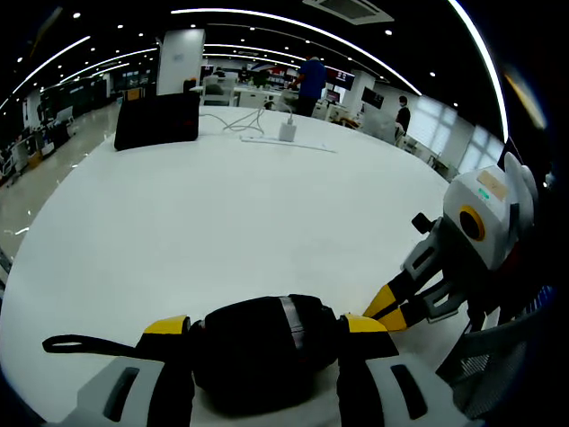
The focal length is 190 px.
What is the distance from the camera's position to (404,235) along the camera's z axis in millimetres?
300

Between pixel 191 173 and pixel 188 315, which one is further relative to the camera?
pixel 191 173

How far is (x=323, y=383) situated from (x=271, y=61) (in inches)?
259.91

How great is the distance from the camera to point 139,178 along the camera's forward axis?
24.8cm

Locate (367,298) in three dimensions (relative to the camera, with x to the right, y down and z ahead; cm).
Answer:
(9.3, 9.3, 18.3)

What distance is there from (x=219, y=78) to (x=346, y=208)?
281.5 centimetres

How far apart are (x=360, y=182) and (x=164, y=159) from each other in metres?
0.42

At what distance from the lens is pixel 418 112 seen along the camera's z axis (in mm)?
3789

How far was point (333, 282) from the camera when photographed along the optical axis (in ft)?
0.63

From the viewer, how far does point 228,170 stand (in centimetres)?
31.7

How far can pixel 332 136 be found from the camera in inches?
28.61

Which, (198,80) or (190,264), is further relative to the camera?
(198,80)

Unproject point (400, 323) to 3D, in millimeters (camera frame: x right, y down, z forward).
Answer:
(105, 95, 127)

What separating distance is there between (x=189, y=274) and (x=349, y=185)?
34.2cm

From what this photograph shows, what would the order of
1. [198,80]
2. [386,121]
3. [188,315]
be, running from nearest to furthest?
[188,315]
[386,121]
[198,80]

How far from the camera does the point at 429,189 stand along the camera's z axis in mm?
625

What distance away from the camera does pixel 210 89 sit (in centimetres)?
213.7

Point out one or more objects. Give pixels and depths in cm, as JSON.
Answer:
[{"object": "black tape measure", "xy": [266, 353], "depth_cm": 6.0}]
